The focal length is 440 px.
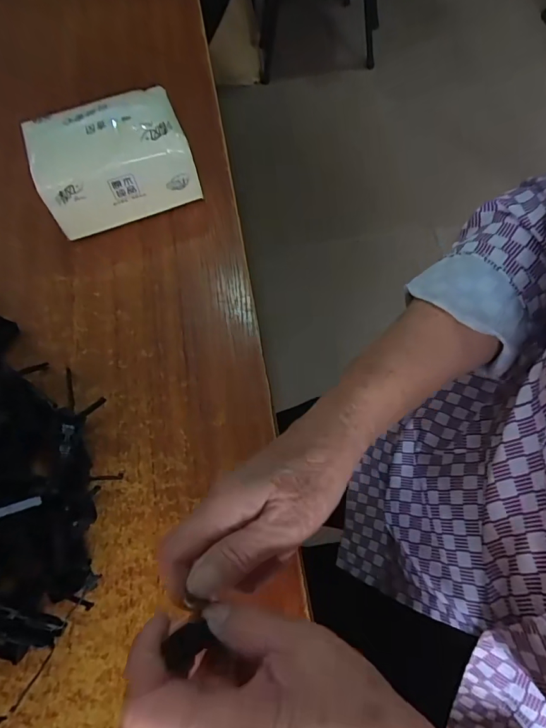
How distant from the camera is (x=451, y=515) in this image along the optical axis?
0.323 m

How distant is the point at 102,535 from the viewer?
0.309 m

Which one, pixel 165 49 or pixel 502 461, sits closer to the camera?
pixel 502 461

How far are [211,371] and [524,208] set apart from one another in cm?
25.0

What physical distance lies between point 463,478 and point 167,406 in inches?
9.17

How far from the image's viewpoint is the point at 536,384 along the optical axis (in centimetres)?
26.2

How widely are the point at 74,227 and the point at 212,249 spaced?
0.126 meters

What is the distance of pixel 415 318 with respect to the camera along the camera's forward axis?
11.20 inches

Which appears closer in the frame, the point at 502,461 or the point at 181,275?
the point at 502,461

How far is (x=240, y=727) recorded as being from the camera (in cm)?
17.0

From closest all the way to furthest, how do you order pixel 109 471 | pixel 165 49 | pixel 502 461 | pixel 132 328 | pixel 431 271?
pixel 502 461, pixel 431 271, pixel 109 471, pixel 132 328, pixel 165 49

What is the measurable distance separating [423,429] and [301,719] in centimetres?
24.8

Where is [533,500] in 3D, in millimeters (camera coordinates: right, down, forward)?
(151, 79, 253)

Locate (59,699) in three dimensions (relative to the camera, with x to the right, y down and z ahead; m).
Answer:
(-0.132, 0.207, 0.271)

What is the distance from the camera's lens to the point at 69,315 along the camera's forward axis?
0.387 meters

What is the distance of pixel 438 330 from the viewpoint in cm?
27.1

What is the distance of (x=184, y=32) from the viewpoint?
543 mm

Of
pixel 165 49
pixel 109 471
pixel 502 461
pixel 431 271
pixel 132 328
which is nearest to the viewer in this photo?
pixel 502 461

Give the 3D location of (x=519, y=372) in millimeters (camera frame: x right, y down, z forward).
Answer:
(180, 6, 319)

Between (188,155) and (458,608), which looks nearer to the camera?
(458,608)

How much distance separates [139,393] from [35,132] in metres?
0.236

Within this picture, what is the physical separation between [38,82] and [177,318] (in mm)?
456

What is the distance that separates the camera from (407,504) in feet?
1.226
